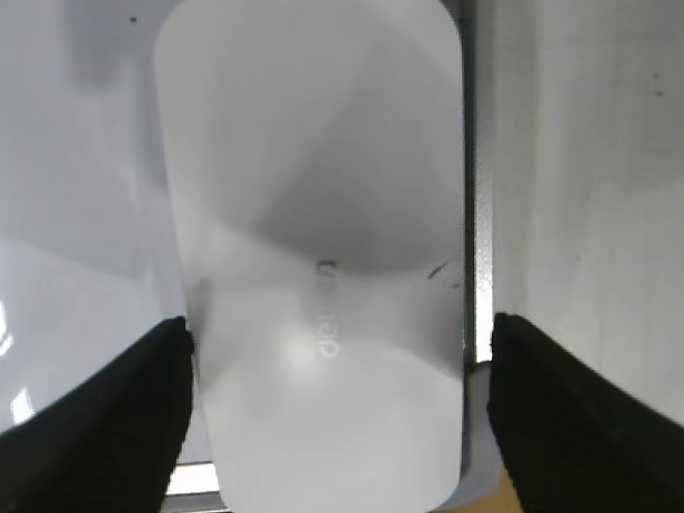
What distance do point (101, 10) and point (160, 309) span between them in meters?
0.08

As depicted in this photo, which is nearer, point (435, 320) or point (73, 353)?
point (435, 320)

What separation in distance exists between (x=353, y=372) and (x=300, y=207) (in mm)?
40

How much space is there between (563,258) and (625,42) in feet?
0.20

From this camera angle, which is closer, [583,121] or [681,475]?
[681,475]

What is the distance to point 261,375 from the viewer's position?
123 mm

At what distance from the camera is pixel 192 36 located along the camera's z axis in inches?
4.10

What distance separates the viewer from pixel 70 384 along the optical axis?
15.8 centimetres

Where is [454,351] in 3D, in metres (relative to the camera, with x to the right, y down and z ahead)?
(0.025, 0.021, 0.123)

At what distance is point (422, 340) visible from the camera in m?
0.12

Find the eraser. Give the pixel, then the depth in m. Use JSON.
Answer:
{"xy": [314, 245], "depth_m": 0.112}

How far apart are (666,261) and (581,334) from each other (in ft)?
0.11

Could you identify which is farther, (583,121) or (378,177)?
(583,121)

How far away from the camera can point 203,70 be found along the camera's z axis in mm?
105

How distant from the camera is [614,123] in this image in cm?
14.7

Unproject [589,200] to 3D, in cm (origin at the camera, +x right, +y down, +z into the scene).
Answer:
(7.0, -1.6, 15.5)

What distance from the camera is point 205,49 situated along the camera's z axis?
0.343 feet

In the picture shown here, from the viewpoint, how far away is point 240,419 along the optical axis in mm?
127
